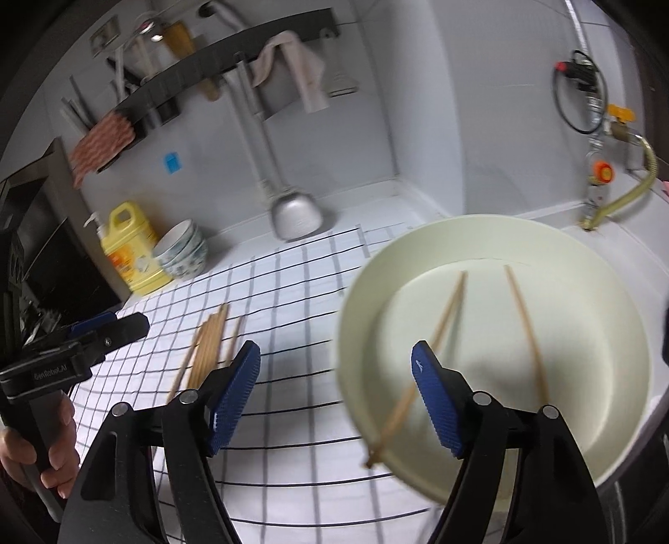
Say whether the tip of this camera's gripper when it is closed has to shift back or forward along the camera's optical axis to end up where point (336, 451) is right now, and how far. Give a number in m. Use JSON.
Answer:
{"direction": "forward", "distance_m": 0.055}

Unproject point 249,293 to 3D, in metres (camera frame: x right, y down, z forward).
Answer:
(-0.133, 0.012, 0.384)

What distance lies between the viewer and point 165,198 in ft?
1.49

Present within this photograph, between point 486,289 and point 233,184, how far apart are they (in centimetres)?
48.6

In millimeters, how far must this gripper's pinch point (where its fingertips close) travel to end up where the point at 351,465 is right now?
118

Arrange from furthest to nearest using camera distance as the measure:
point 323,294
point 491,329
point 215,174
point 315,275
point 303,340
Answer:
point 215,174
point 315,275
point 323,294
point 303,340
point 491,329

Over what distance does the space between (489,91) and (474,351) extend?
0.933 ft

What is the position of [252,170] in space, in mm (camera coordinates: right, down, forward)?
(-166, -230, 458)

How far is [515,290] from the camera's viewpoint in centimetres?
22.7

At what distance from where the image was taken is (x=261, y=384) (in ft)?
0.84

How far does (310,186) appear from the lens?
502 mm

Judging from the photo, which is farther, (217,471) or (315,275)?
(315,275)

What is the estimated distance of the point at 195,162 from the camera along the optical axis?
0.42 m

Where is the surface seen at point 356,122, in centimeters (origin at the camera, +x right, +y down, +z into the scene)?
(4.1, -31.8, 43.0)

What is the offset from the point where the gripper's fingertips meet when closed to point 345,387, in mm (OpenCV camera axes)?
(5, 28, 25)

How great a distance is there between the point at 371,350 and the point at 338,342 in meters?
0.06

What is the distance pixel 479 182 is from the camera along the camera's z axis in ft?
0.87

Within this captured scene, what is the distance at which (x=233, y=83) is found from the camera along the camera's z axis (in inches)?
12.55

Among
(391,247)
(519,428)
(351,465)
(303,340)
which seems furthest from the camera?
(303,340)

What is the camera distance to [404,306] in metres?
0.26

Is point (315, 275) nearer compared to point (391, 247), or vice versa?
point (391, 247)

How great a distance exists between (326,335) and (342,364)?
0.370 feet

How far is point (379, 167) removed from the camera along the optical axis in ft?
1.62

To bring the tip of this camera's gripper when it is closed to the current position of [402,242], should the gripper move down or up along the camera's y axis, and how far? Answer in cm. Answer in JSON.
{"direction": "up", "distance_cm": 8.1}

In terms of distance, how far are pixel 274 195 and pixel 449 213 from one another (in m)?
0.34

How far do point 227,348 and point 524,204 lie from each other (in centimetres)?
46.4

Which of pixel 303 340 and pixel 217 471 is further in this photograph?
pixel 303 340
